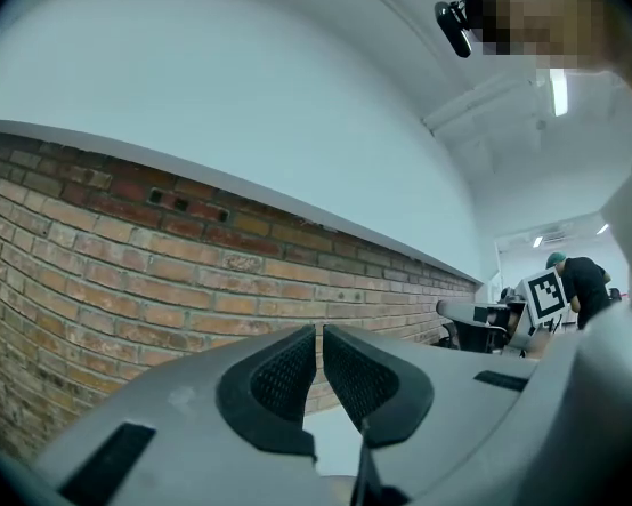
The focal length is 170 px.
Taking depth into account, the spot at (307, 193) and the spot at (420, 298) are 37in apart.
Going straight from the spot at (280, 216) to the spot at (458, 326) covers 20in.
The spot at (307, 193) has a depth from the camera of 17in.
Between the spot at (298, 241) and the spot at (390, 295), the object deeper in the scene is the spot at (390, 295).
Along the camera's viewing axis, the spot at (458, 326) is 8in out.
